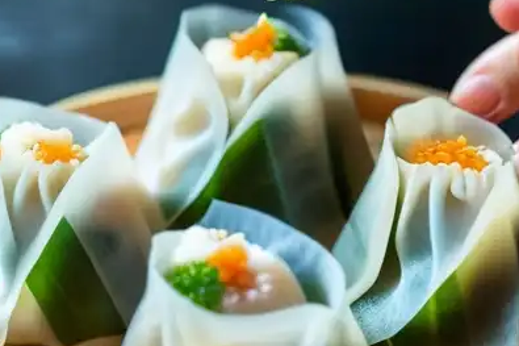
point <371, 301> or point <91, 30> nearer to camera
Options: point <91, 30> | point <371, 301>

point <371, 301>

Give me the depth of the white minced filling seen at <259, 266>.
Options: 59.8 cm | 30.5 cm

59.8 cm

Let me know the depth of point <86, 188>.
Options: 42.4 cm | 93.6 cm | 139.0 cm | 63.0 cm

63.0 cm

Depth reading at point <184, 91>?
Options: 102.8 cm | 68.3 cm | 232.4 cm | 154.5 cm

68.3 cm

